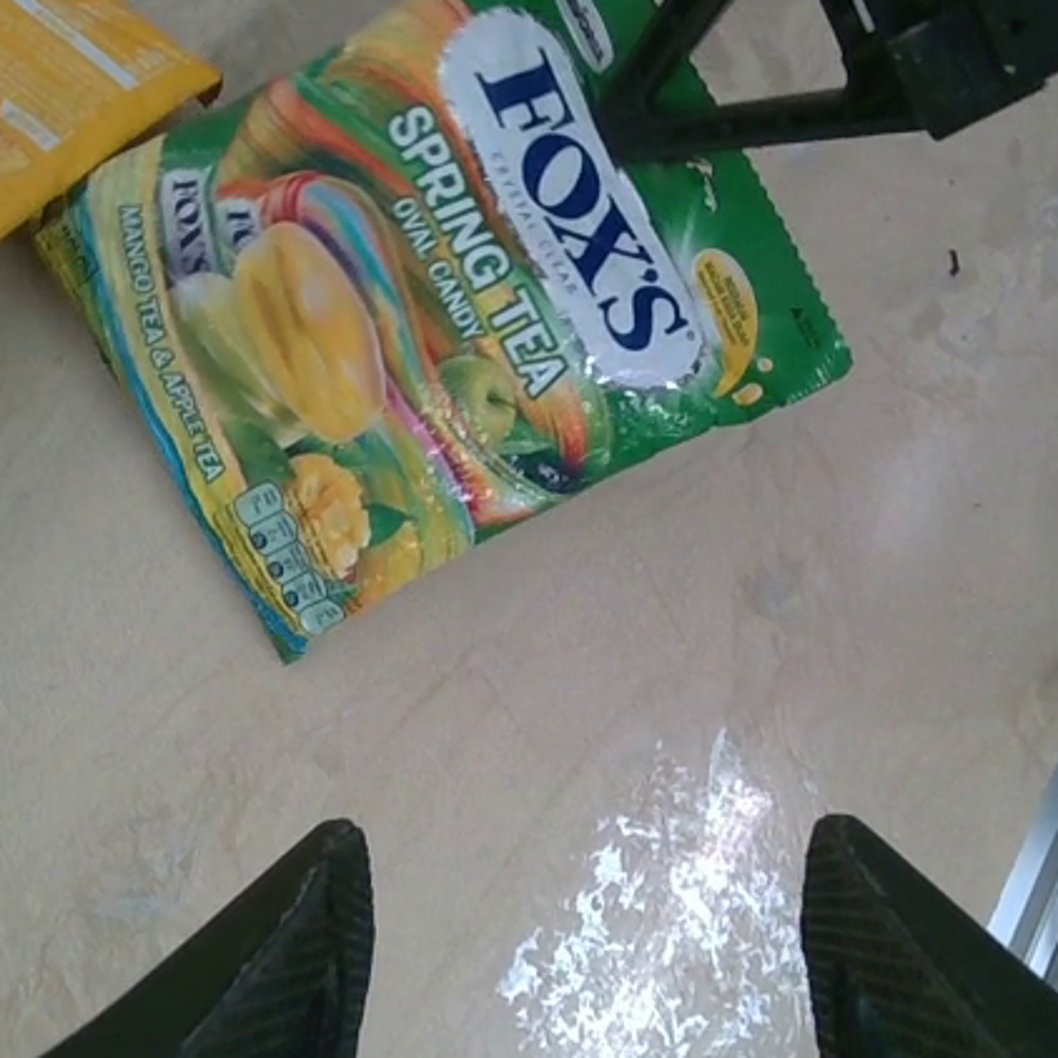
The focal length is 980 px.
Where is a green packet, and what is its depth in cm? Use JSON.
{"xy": [387, 297], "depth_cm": 22.7}
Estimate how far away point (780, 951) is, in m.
0.29
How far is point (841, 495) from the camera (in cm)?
32.7
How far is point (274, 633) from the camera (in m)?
0.26
